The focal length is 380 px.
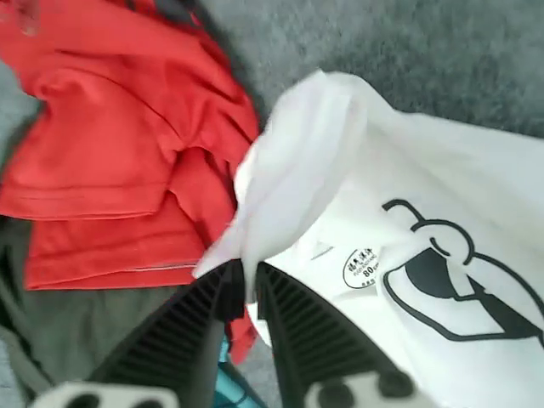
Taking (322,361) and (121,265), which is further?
(121,265)

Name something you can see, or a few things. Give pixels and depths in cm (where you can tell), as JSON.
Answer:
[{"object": "white shirt", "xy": [407, 221]}, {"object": "red shirt", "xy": [110, 153], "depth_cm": 21.9}]

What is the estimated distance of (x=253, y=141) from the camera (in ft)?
0.732

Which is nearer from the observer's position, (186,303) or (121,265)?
(186,303)

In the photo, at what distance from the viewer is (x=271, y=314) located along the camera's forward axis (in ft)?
0.356

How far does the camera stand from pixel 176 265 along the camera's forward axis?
21.2 cm

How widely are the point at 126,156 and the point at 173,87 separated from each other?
4.9 cm

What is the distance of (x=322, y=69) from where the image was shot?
0.232 m

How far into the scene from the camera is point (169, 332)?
0.308 ft

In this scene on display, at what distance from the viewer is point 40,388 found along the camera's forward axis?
0.223 meters

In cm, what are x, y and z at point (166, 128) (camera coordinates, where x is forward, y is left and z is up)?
(22.1, 6.0, 4.4)

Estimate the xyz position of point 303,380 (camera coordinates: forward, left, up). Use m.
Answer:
(0.081, -0.007, -0.037)

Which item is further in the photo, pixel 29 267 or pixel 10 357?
pixel 10 357

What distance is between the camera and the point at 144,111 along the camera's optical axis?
8.81 inches

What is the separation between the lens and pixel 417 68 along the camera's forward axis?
0.726 feet

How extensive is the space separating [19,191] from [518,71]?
288 millimetres

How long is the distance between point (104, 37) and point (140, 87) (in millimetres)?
32
